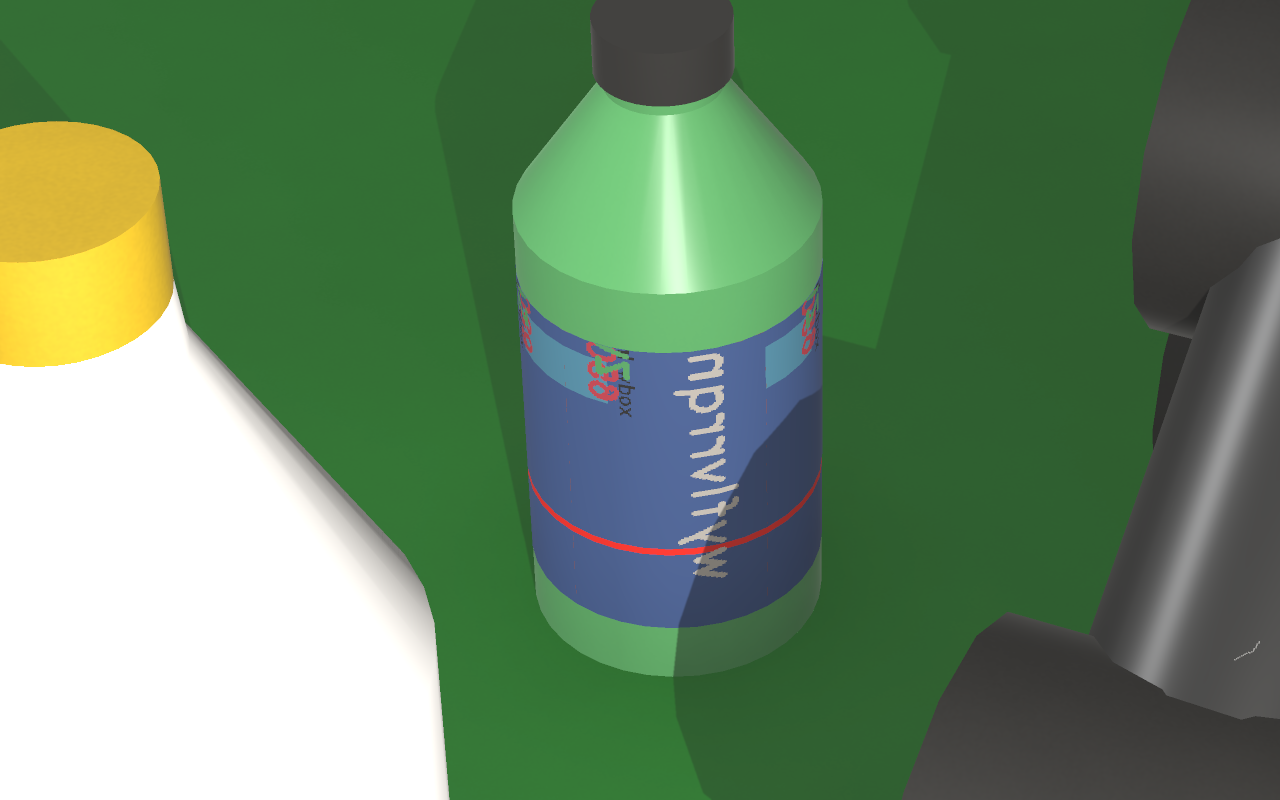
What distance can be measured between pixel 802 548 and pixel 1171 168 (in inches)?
11.52

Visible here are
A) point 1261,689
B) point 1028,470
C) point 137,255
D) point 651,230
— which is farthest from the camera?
point 1028,470

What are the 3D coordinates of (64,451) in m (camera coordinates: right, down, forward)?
(-0.071, 0.006, 0.453)

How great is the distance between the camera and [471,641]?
2.769 feet

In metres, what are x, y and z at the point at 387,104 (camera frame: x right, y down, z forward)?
(-0.070, -0.082, 1.019)

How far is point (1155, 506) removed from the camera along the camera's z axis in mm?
539

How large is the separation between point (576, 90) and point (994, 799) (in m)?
0.534

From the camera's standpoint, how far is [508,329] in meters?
0.936

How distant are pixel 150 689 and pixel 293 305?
492 millimetres

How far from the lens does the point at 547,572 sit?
83.7 cm

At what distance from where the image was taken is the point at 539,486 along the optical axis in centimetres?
82.3

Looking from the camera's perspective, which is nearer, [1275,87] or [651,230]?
[1275,87]

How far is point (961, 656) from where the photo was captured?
83.5 cm

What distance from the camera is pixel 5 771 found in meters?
0.461

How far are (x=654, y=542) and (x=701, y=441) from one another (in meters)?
0.030

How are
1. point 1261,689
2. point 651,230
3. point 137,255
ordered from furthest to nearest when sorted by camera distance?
point 651,230, point 1261,689, point 137,255

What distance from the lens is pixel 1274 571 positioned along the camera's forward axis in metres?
0.522

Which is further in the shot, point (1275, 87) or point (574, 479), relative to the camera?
point (574, 479)

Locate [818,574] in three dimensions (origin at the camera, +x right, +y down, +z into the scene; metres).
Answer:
(0.041, 0.040, 0.848)

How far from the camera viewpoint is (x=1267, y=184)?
1.781 ft

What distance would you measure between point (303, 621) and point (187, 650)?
0.058 ft

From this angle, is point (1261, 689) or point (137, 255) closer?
point (137, 255)

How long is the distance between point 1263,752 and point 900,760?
0.303 metres
